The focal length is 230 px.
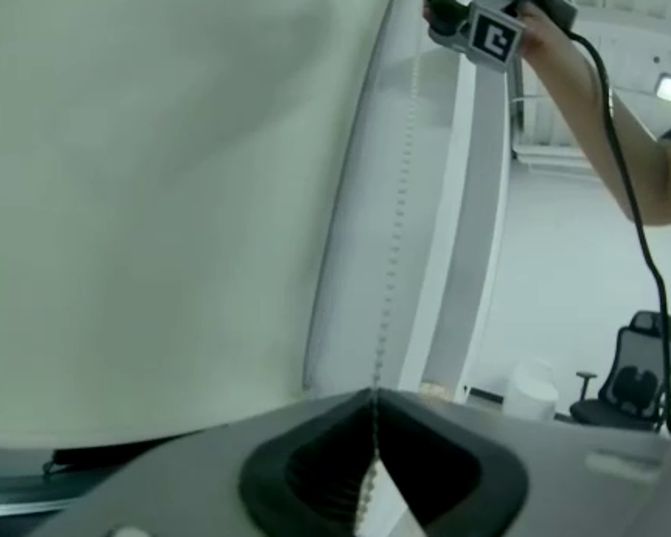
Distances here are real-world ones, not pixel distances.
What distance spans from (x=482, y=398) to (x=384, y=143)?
2.572 meters

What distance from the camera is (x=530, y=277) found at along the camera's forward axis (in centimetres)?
178.4

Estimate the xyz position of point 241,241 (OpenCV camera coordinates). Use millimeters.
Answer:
(-93, -27, 227)

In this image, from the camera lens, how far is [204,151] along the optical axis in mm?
187

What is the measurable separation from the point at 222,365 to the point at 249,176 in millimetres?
193

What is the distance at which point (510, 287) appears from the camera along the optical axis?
1884 millimetres

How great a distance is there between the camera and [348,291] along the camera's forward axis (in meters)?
0.294

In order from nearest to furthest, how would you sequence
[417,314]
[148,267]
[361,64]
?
1. [148,267]
2. [417,314]
3. [361,64]

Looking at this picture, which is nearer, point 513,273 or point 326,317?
point 326,317

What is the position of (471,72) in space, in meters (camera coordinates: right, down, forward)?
(0.197, -0.307, 0.262)

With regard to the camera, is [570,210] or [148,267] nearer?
[148,267]

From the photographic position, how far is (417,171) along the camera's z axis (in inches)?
10.15

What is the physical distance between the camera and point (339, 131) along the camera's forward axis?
0.303 meters

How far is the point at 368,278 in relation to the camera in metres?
0.278

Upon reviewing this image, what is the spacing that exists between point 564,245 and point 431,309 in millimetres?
2470

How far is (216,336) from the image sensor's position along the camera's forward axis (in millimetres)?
214

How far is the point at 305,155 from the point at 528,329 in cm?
247.8

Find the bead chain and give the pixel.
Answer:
(399, 196)

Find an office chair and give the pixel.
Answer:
(643, 367)
